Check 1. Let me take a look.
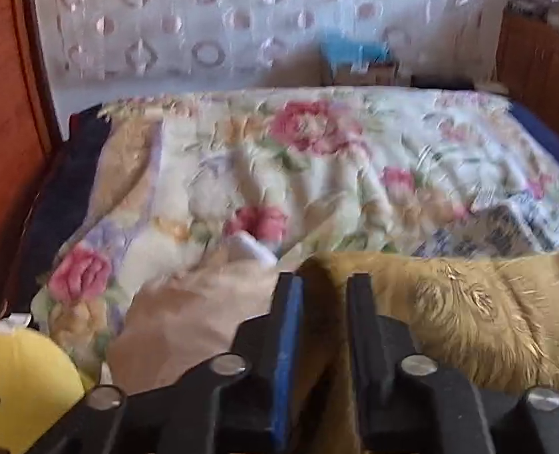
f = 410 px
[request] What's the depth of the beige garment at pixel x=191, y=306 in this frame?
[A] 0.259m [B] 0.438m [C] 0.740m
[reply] A
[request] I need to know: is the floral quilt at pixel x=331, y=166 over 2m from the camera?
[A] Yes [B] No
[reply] B
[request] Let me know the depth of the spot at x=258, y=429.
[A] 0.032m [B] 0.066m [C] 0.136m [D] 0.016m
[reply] B
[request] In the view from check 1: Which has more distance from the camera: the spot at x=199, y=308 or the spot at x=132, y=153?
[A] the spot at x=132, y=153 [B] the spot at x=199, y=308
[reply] A
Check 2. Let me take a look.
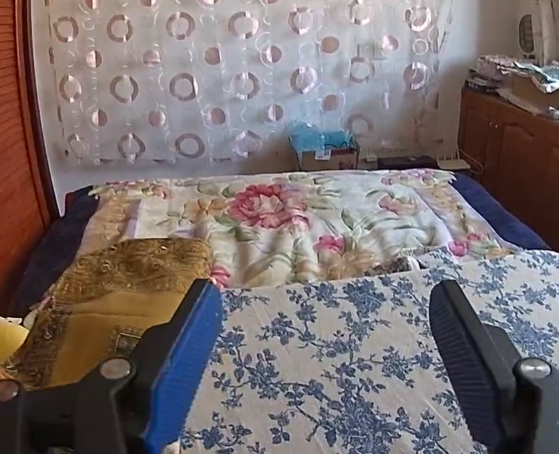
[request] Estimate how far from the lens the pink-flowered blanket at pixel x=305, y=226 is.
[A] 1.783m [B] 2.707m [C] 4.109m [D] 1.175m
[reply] D
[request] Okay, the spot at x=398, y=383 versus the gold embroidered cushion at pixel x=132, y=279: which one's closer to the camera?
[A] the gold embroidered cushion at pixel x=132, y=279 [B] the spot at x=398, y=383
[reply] B
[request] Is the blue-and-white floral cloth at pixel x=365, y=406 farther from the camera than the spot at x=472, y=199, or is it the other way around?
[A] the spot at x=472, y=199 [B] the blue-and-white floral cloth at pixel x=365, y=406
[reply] A
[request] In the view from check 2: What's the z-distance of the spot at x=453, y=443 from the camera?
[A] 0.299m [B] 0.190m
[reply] A
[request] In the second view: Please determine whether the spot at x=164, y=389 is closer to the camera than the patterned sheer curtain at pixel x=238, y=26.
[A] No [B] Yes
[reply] B
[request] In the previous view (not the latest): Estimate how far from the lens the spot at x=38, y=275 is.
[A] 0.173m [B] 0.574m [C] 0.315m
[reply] B
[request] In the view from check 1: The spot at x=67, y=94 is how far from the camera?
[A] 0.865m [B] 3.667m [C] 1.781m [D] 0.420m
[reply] C
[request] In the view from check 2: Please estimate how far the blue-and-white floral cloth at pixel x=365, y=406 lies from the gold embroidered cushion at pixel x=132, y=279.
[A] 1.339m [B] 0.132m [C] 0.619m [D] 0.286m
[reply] D
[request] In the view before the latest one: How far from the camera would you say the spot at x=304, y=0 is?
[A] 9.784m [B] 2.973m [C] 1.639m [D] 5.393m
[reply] C
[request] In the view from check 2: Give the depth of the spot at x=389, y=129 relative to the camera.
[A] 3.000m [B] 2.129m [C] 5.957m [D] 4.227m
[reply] B
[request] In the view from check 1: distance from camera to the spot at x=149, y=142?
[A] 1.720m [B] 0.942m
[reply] B
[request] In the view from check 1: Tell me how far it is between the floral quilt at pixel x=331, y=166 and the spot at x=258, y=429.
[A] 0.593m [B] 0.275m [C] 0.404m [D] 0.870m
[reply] D
